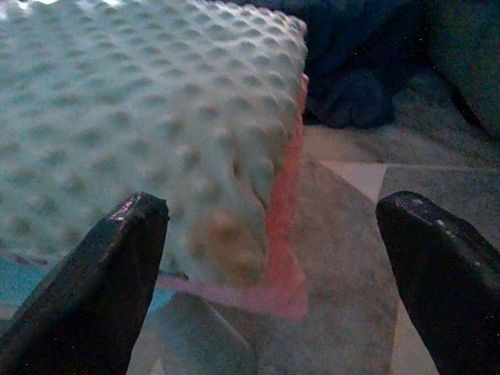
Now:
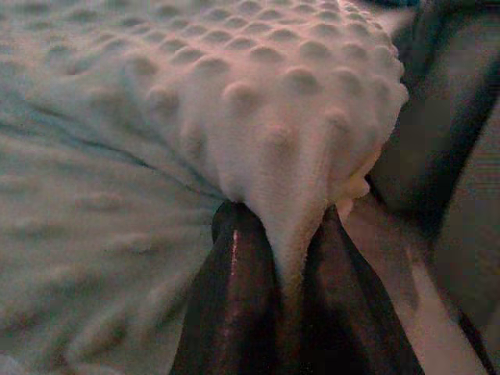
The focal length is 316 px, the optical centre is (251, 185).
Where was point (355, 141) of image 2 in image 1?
moved
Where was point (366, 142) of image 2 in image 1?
moved
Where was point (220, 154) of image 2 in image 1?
moved
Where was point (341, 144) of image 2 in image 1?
moved
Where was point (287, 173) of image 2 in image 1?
moved
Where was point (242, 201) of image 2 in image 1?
moved
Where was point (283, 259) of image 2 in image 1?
moved
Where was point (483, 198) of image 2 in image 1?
out of view
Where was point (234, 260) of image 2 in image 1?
moved
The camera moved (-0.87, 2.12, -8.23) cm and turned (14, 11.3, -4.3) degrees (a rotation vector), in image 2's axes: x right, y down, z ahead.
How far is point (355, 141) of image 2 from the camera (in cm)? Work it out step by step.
Same point in image 1: it moved, so can't triangulate
Depth by eye ≈ 8.9 cm
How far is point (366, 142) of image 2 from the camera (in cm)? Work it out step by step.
Same point in image 1: it moved, so can't triangulate
Depth by eye ≈ 9.3 cm
